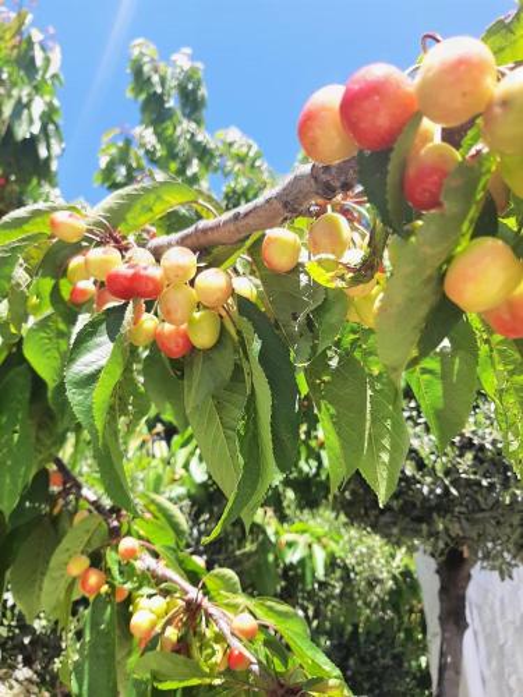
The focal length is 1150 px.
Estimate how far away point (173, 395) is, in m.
0.617
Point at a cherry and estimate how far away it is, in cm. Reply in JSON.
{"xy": [456, 80], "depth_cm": 29.2}
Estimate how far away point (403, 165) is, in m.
0.308
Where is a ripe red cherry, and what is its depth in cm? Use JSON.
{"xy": [377, 105], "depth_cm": 31.1}
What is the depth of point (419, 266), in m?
0.295
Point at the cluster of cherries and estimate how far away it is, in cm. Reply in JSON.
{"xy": [151, 285], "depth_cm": 45.4}
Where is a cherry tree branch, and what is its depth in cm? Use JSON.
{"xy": [265, 208], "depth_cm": 43.4}
